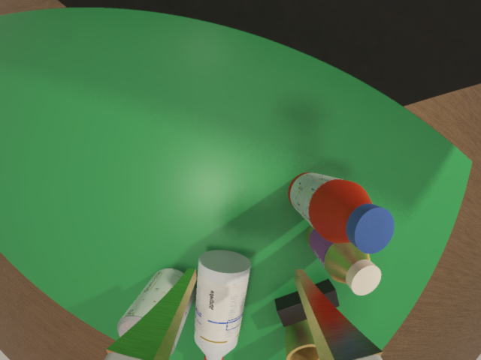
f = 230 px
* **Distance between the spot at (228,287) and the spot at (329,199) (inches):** 6.0
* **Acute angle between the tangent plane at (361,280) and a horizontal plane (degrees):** 0
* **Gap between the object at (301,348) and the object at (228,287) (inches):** 2.7
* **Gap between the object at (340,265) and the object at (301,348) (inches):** 4.3
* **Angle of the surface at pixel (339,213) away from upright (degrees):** 22
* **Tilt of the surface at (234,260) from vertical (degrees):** 0
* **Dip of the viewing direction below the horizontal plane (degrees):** 85
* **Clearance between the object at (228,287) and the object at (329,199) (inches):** 3.3
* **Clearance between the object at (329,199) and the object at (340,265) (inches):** 0.6
